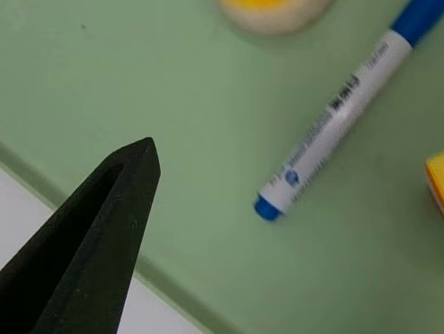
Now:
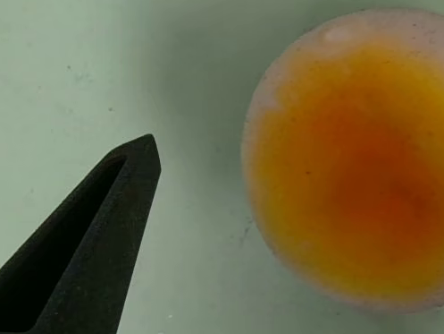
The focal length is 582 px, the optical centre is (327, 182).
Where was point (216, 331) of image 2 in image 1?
[201, 89]
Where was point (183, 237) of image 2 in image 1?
[184, 43]
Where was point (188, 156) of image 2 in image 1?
[186, 2]
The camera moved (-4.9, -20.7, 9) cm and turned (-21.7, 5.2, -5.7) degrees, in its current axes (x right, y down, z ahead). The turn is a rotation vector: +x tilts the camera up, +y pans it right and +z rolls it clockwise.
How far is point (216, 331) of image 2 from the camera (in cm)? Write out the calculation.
Match in image 1: (201, 89)
Lens distortion: small
Without the rotation = (201, 89) rotated by (21.7, -5.2, 5.7) degrees = (143, -189)
Disparity in y = -189 − 331 = -520 px
Pixels from centre = -189 − 182 = -371 px
Depth = (focal length × move down − pixels from centre × move ahead) ÷ disparity = (582 × (-20.7) − (-371) × 9) ÷ (-520) = (-12047.4 − (-3339)) ÷ (-520) = -8708.4 ÷ (-520) = 16.7 cm
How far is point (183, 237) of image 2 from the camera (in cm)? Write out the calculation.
Match in image 1: (184, 43)
Lens distortion: small
Without the rotation = (184, 43) rotated by (21.7, -5.2, 5.7) degrees = (122, -258)
Disparity in y = -258 − 237 = -495 px
Pixels from centre = -258 − 182 = -440 px
Depth = (focal length × move down − pixels from centre × move ahead) ÷ disparity = (582 × (-20.7) − (-440) × 9) ÷ (-495) = (-12047.4 − (-3960)) ÷ (-495) = -8087.4 ÷ (-495) = 16.3 cm
